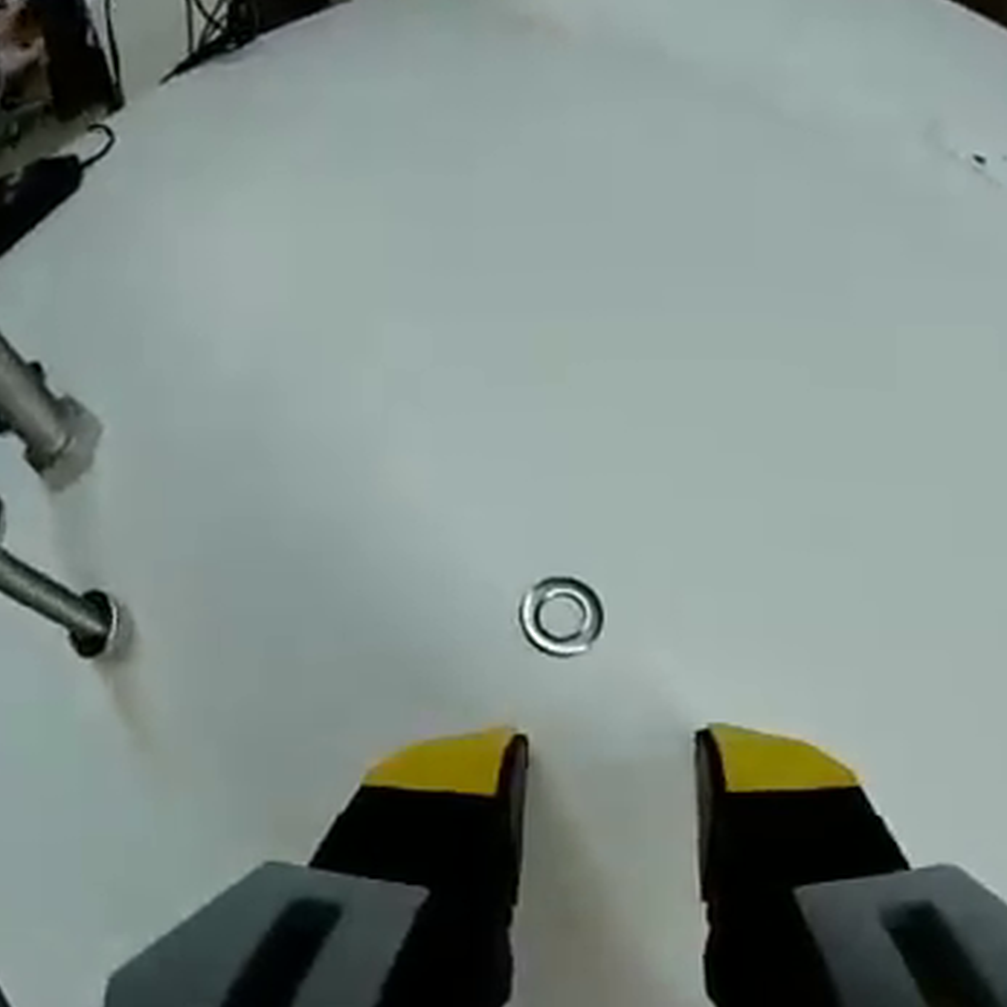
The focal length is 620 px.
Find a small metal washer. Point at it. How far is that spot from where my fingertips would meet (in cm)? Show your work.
Where the fingertips would meet: pixel (631, 713), depth ≈ 12.8 cm
Small metal washer: pixel (555, 590), depth ≈ 14.5 cm
Forward = object depth − fingertip depth = 14.5 − 12.8 = 1.7 cm
Right of the fingertips ≈ -1.7 cm
Down from the fingertips ≈ -2.5 cm
Straight-line distance = √(forward² + right² + down²) = √(1.7² + (-1.7)² + (-2.5)²) = 3.5 cm
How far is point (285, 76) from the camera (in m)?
0.31
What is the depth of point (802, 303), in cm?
19.8
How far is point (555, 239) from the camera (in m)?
0.21
